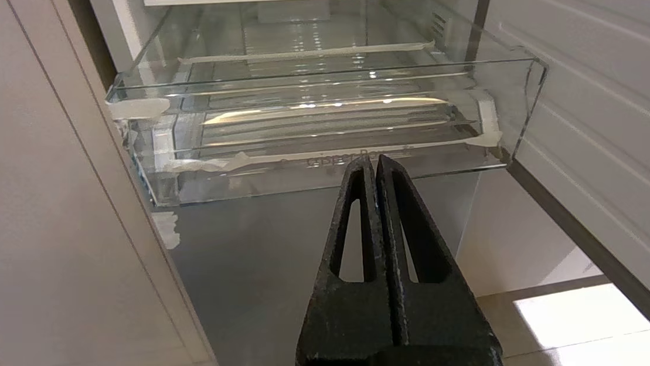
<question>Does point 167,97 or point 524,263 sit farther from the camera? Use a full sentence.</question>
<answer>Measured from the camera, the farther of point 167,97 and point 524,263 is point 524,263.</answer>
<question>What's the camera's distance to point 174,355? Use a full sentence.</question>
<answer>In camera coordinates, point 174,355 has a depth of 1067 millimeters.</answer>
<question>point 82,34 or point 628,254 nearer to camera
Use a full sentence.</question>
<answer>Comparing point 82,34 and point 628,254, the smaller distance from the camera belongs to point 628,254.</answer>
<question>Camera distance of point 455,10? Use a full sentence.</question>
<answer>The depth at point 455,10 is 566 millimeters.</answer>
<question>Check whether the distance from the camera to point 582,233 is below 700 millimeters.</question>
<answer>yes</answer>
